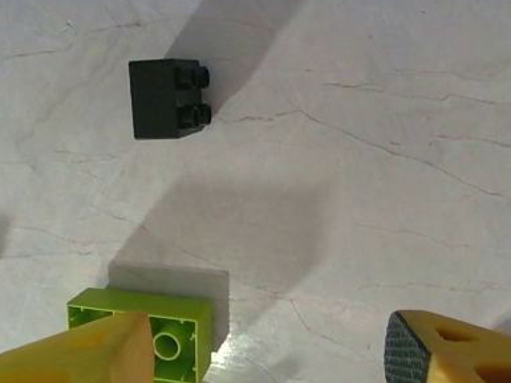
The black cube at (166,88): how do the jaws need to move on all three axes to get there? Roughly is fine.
39mm left, 2mm up, 124mm forward
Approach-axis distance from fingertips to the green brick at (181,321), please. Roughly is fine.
100mm
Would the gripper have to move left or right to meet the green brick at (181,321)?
Left
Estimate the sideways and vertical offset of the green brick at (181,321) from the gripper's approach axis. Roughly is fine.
37mm left, 96mm down
